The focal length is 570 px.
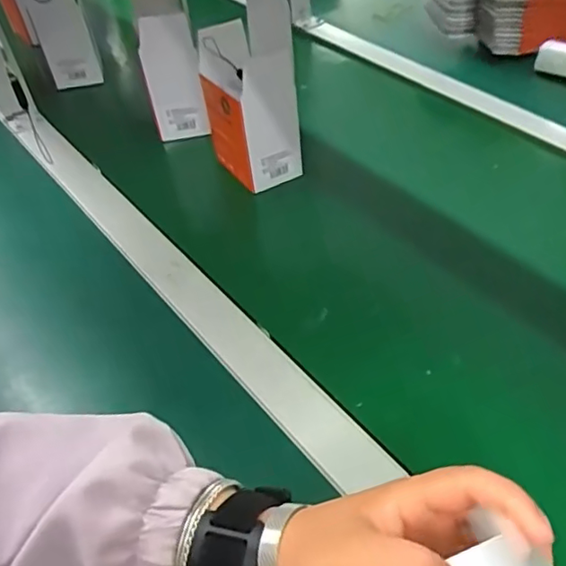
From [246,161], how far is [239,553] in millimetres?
422

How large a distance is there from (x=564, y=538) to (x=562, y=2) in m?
0.680

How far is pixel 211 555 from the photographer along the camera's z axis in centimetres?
27.3

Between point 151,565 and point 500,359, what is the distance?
11.40 inches

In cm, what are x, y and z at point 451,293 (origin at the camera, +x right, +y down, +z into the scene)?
(14.5, 1.0, 47.6)

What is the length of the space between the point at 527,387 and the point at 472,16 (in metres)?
0.577

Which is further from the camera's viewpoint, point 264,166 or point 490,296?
point 264,166

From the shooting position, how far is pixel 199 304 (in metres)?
0.498

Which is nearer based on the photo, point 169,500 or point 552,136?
point 169,500

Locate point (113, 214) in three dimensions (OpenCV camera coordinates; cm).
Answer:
(-16.6, -6.6, 59.4)

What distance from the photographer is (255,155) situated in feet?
1.945

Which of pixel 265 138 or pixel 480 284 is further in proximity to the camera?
pixel 265 138

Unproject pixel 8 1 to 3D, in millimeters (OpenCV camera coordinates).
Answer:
(-372, -384, 853)

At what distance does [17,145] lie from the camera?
714 mm

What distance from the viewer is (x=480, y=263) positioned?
485 mm

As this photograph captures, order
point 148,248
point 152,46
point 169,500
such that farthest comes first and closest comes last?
point 152,46, point 148,248, point 169,500

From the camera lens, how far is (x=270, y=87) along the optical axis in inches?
22.18

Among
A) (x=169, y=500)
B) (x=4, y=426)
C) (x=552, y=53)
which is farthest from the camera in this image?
(x=552, y=53)

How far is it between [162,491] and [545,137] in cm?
59.6

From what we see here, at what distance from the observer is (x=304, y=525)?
258mm

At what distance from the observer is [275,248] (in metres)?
0.625

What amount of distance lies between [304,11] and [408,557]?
0.881m

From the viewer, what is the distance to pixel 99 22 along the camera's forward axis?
41.77 inches
